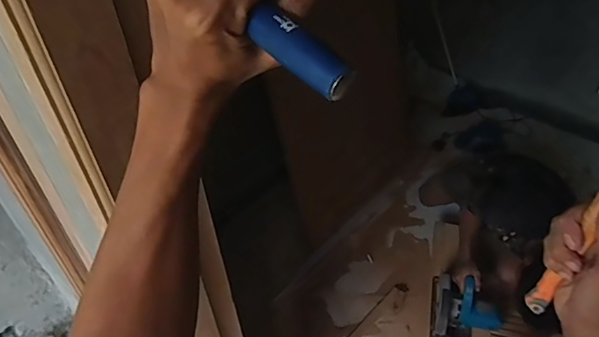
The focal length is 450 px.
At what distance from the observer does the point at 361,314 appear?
1642mm

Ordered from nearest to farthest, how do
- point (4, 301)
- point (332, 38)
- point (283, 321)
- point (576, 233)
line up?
point (576, 233) < point (4, 301) < point (283, 321) < point (332, 38)

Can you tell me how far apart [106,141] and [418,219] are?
5.607 feet

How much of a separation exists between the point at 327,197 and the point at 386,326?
1.763ft

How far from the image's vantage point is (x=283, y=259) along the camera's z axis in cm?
170.9

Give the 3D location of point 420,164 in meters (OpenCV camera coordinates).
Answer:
(0.583, -0.018, 2.103)

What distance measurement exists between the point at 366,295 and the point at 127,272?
150.0 centimetres

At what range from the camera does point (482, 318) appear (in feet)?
4.535

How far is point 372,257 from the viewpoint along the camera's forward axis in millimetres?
1831

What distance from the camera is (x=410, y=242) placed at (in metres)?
1.857

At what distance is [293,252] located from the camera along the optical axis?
1736 millimetres

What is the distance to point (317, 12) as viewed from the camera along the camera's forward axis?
197.1 cm

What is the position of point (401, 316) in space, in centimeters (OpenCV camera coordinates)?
(37.0, 52.9, 162.0)

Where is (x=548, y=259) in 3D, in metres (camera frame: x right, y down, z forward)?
(0.224, 0.082, 0.388)

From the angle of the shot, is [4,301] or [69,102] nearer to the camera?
[69,102]

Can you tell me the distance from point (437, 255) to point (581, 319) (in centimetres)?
143.7

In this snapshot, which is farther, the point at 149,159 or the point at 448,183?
the point at 448,183

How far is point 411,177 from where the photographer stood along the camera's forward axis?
2070 millimetres

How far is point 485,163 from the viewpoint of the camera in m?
1.640

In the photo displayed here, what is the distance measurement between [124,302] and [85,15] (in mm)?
210

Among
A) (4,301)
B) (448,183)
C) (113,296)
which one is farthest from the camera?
(448,183)

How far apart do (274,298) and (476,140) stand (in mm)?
1242
